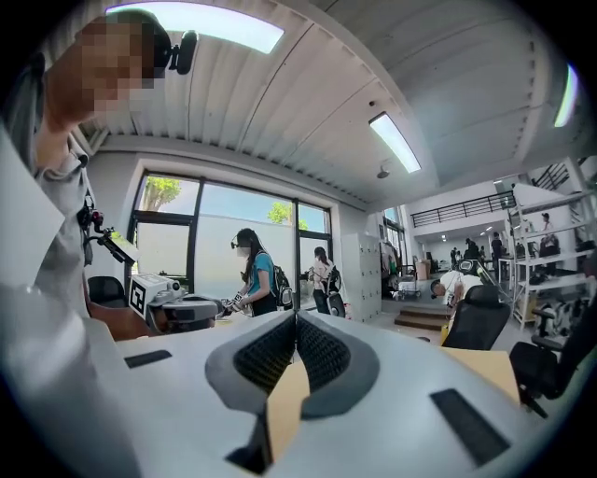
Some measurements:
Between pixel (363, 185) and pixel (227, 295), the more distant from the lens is pixel (363, 185).
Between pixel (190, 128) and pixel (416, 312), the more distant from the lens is pixel (416, 312).
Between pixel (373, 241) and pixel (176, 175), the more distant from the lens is pixel (373, 241).
